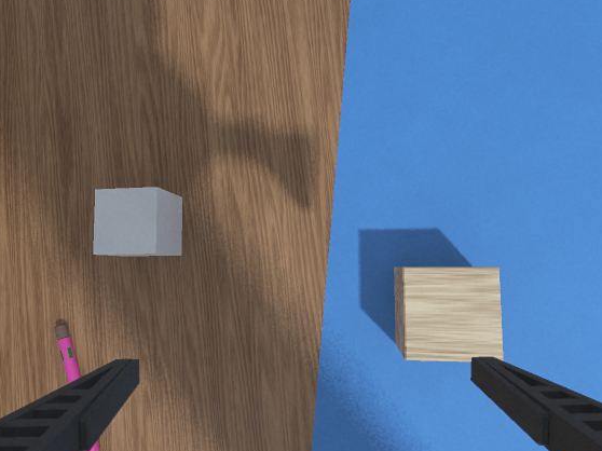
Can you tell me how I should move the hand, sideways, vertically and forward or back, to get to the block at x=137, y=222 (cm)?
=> To get to the block at x=137, y=222: 9.7 cm left, 3.9 cm up and 14.0 cm forward.
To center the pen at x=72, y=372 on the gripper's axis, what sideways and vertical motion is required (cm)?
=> Move 15.4 cm left and 6.9 cm down to align with the pen at x=72, y=372.
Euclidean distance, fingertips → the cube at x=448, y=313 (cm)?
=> 12.5 cm away.
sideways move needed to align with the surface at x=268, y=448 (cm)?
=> Probably 1.6 cm left.
